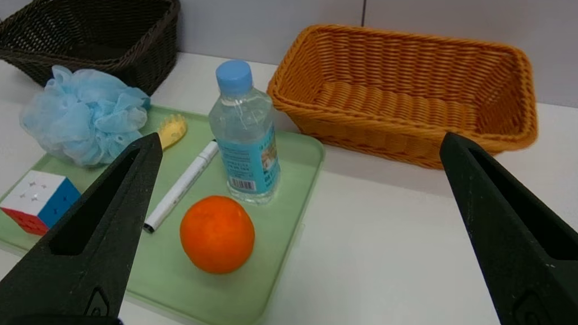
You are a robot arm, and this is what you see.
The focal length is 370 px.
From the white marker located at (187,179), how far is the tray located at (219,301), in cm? 16.3
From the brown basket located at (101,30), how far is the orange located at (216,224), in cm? 55.3
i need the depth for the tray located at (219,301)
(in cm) 36.3
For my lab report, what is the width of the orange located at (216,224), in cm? 6.7
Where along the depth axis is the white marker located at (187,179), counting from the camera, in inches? 18.2
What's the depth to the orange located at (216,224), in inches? 13.4
